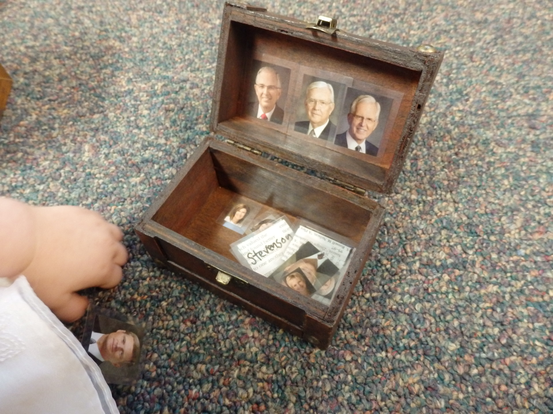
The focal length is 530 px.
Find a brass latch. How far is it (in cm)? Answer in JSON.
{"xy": [227, 277], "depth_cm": 31.6}
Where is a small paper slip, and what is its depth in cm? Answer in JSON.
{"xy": [320, 244], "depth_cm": 37.2}
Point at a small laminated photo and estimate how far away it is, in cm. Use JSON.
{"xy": [114, 345], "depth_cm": 33.6}
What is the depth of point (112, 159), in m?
0.425
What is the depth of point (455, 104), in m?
0.469
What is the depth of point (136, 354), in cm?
33.9
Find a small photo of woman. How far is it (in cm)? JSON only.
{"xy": [298, 282], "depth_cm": 35.4}
